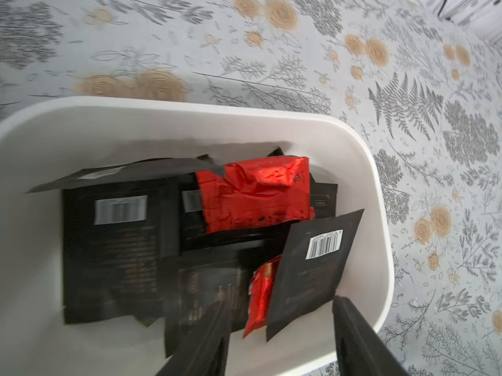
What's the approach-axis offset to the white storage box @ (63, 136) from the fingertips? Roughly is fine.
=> 58 mm
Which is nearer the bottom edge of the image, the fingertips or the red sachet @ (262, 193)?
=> The fingertips
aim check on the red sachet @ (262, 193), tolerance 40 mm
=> Yes
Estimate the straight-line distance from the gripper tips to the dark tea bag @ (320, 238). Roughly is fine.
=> 63 mm
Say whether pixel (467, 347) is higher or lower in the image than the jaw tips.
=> Lower
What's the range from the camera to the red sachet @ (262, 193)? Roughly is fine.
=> 158 mm
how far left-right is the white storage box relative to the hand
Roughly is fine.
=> 121 mm to the left
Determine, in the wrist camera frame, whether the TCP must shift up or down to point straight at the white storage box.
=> Up
